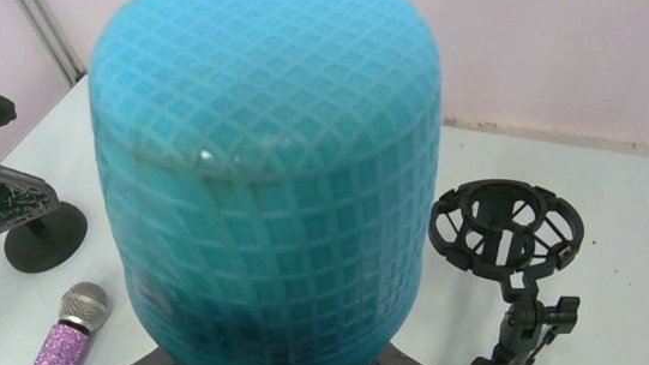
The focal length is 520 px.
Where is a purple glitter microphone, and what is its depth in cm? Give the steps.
Location: (55, 358)
Endpoints: (43, 344), (83, 362)
Apparent size = sqrt((83 - 43)^2 + (362 - 344)^2) = 44 px
True size: about 4.4 cm
Distance = focal length * true size / apparent size = 520 * 4.4 / 44 = 52.0 cm
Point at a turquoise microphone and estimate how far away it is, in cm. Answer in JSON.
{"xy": [265, 185], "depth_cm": 5.5}
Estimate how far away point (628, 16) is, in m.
0.497
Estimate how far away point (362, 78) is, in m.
0.057
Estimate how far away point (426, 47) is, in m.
0.062
